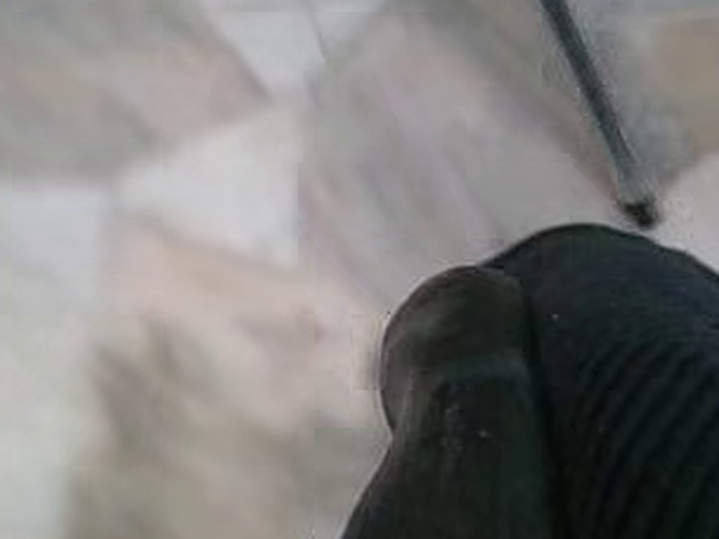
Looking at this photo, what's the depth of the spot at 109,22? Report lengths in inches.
35.2in.
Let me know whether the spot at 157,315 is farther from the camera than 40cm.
Yes.
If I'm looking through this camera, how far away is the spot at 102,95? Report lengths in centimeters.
87.6cm.
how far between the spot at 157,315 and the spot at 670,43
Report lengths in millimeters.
496mm.
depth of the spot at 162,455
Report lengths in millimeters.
769mm.
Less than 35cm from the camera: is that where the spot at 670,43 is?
No.
